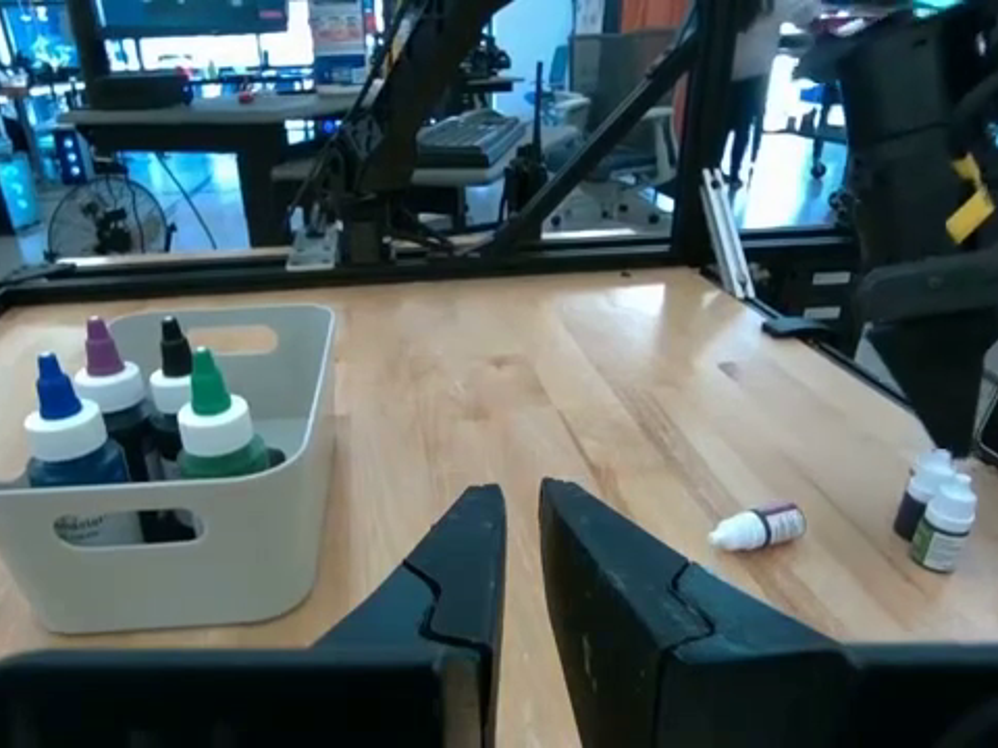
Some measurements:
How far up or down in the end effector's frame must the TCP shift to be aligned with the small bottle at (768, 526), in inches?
down: 4.7
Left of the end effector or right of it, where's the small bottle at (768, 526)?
right
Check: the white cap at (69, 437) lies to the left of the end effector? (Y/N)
Y
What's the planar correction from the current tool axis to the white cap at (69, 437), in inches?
left: 6.2 / down: 2.1
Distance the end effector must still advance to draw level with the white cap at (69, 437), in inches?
5.4
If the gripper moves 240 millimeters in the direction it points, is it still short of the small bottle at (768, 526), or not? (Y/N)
N
